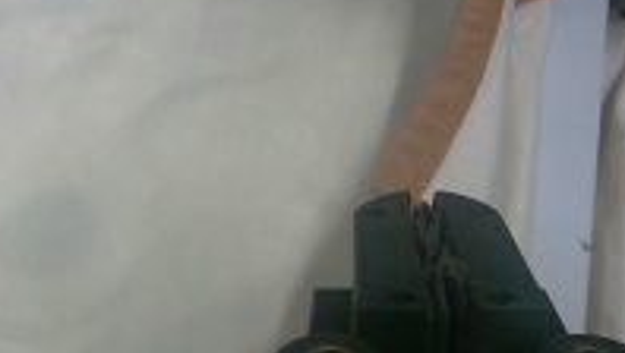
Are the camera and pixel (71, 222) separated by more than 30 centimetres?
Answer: nope
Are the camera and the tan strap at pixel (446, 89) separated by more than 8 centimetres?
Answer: yep
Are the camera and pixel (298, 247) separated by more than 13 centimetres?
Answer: yep
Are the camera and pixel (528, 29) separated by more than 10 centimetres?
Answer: yep
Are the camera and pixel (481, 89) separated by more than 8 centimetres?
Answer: yep
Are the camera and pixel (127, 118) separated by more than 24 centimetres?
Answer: nope
